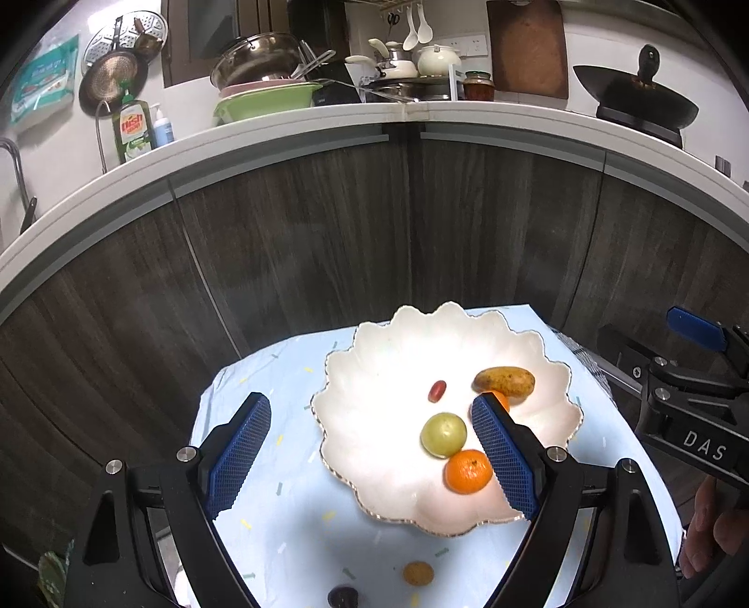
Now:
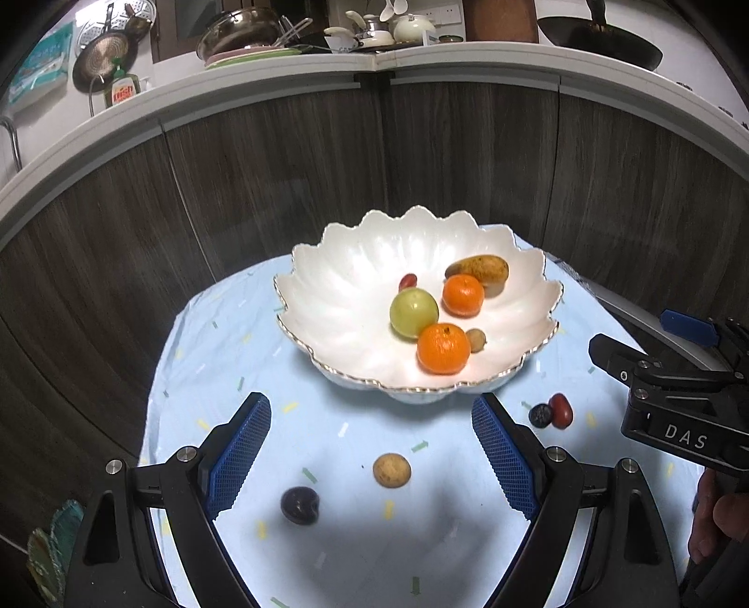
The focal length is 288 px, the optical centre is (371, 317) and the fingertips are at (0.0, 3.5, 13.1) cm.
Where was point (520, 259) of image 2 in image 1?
[547, 372]
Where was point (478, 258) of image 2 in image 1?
[508, 374]
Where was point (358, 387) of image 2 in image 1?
[395, 521]
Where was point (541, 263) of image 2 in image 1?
[566, 380]
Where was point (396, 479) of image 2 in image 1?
[422, 580]
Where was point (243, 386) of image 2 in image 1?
[282, 492]
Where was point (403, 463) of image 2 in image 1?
[428, 569]
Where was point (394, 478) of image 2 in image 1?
[420, 580]
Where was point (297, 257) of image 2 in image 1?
[330, 365]
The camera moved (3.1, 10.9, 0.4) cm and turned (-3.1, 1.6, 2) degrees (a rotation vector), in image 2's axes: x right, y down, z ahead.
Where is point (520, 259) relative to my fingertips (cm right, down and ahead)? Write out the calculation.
In image 1: (547, 372)
Lens distortion: too large to triangulate
Depth ~ 30.0 cm
Right of the camera ~ 17.5 cm
Down from the camera ~ -6.8 cm
From the fingertips = (right, down, depth) - fingertips = (17.5, -6.8, 30.0) - (0.0, 3.5, 13.1) = (17.5, -10.3, 16.9) cm
If I closed now, would that point be between the fingertips? no
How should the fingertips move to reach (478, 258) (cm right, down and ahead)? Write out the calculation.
In image 1: (508, 374)
Lens distortion: too large to triangulate
Depth ~ 29.9 cm
Right of the camera ~ 11.9 cm
Down from the camera ~ -6.5 cm
From the fingertips = (right, down, depth) - fingertips = (11.9, -6.5, 29.9) - (0.0, 3.5, 13.1) = (11.9, -10.0, 16.8) cm
If I closed now, would that point be between the fingertips? no
